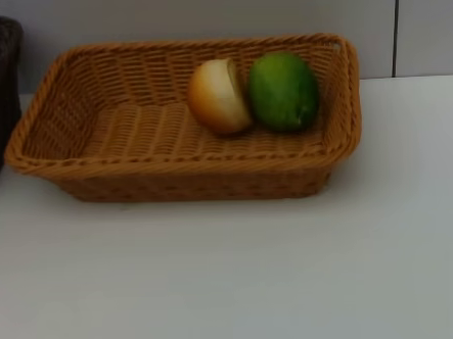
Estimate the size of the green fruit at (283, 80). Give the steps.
Actual size ≈ 6.8 cm
Opposite edges: (283, 52), (283, 131)
Size in pixels = 131 − 52 = 79 px
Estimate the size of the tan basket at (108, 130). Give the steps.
Actual size ≈ 27.8 cm
Opposite edges: (15, 128), (360, 113)
Size in pixels = √((360 − 15)² + (128 − 113)²) = 345 px
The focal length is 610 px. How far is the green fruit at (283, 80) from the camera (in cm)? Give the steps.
Depth = focal length × actual size / size in pixels = 610 × 6.8 / 79 = 52.5 cm
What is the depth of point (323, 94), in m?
0.58
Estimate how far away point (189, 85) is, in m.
0.53
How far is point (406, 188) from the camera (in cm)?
51.2
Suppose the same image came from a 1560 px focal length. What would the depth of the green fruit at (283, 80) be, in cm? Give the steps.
Depth = focal length × actual size / size in pixels = 1560 × 6.8 / 79 = 134.3 cm
